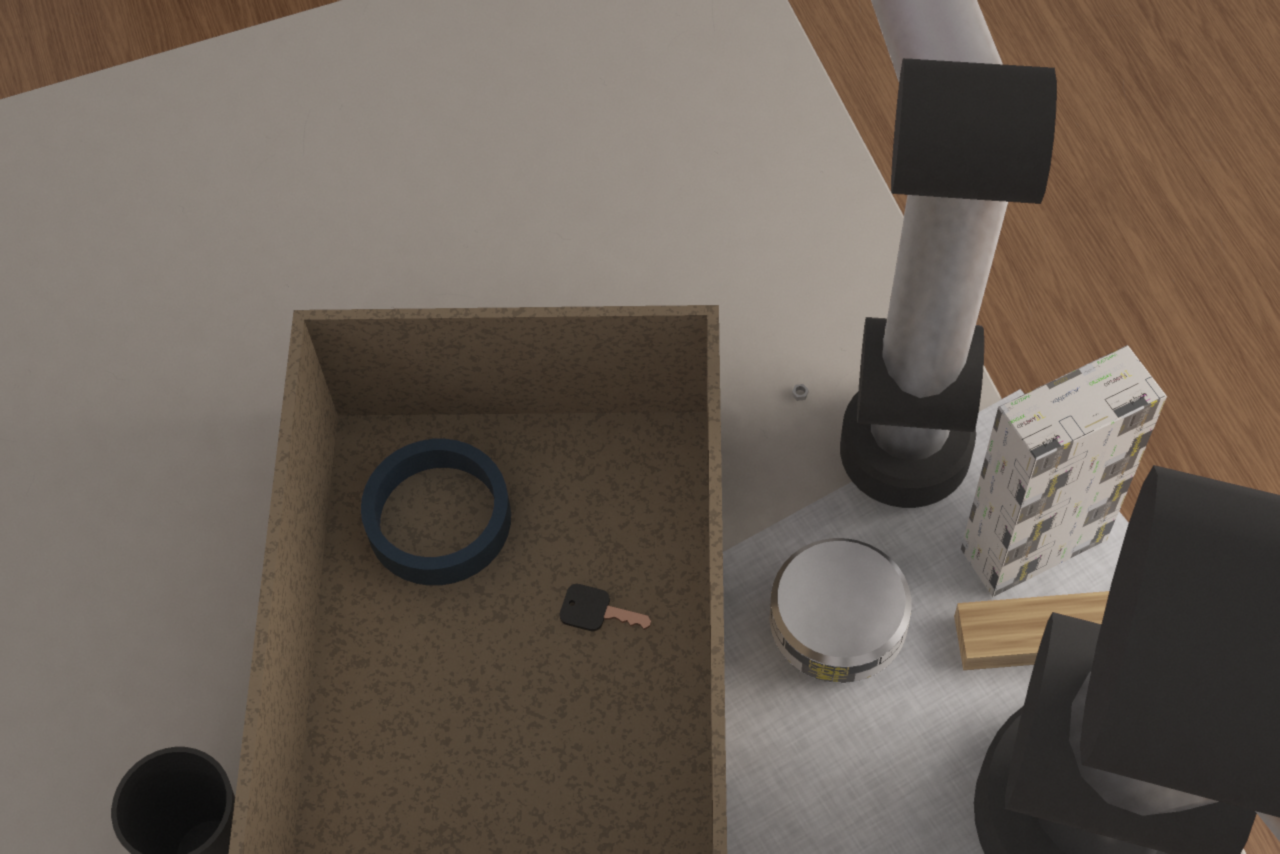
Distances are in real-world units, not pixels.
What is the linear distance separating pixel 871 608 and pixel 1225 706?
532 mm

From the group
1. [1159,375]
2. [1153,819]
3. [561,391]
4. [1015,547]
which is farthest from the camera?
[1159,375]

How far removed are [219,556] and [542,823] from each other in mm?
278

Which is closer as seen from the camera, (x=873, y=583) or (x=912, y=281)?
(x=912, y=281)

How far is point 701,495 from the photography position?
1199 mm

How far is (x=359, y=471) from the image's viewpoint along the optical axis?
1.217 m

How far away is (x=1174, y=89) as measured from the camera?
2400 mm

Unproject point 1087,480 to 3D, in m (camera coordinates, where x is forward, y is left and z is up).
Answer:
(1.070, -0.257, -0.031)

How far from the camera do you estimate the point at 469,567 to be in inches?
45.88

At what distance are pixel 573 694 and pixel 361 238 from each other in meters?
0.379

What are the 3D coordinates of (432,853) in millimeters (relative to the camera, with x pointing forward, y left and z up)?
(1089, 121, -249)

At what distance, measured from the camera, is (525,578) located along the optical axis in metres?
1.175

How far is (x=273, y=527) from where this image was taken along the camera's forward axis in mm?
1067

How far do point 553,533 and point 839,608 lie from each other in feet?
0.631

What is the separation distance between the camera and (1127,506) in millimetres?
2107

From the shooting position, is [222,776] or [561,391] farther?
[561,391]

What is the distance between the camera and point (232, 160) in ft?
4.435
